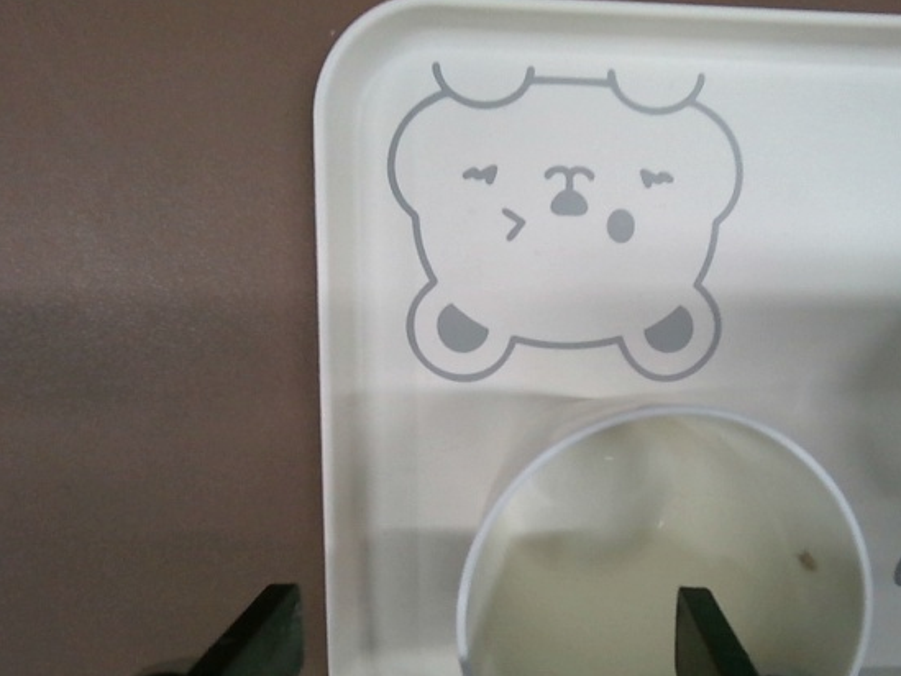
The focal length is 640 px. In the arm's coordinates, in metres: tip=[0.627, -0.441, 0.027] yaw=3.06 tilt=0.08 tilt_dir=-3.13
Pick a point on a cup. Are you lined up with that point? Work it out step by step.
Cup: pixel (642, 501)
Spot straight below the gripper: (488, 621)
Gap right in the picture ≈ 0.048 m
Gap up in the picture ≈ 0.022 m
Picture right, in the arm's axes = (cos(yaw), sin(yaw)) = (cos(3.06), sin(3.06)) = (-0.997, 0.082)
Picture up, in the arm's axes = (-sin(yaw), cos(yaw)) = (-0.082, -0.997)
Move = gap right · picture right + gap up · picture up = 0.048 · (-0.997, 0.082) + 0.022 · (-0.082, -0.997) = (-0.050, -0.018) m
Target = tip + move = (0.627, -0.441) + (-0.050, -0.018) = (0.577, -0.459) m
Distance to move = √((-0.050)² + (-0.018)²) = 0.053 m
Lined up (within 0.02 m)? 0.053 ≥ 0.02, so no
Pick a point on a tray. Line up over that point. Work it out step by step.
Tray: pixel (773, 217)
Spot straight below the gripper: (488, 621)
Gap right in the picture ≈ 0.088 m
Gap up in the picture ≈ 0.109 m
Picture right, in the arm's axes = (cos(yaw), sin(yaw)) = (cos(3.06), sin(3.06)) = (-0.997, 0.082)
Picture up, in the arm's axes = (-sin(yaw), cos(yaw)) = (-0.082, -0.997)
Move = gap right · picture right + gap up · picture up = 0.088 · (-0.997, 0.082) + 0.109 · (-0.082, -0.997) = (-0.097, -0.101) m
Target = tip + move = (0.627, -0.441) + (-0.097, -0.101) = (0.530, -0.542) m
Distance to move = √((-0.097)² + (-0.101)²) = 0.140 m
Already lined up (within 0.02 m)? 0.140 ≥ 0.02, so no
